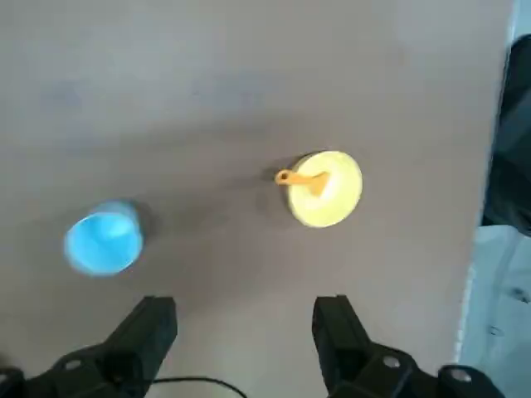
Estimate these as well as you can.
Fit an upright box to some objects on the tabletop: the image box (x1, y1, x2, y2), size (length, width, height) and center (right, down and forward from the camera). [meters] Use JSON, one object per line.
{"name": "blue cup", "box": [64, 201, 144, 276], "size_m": [0.082, 0.075, 0.083], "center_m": [-0.200, 0.043, 0.411]}

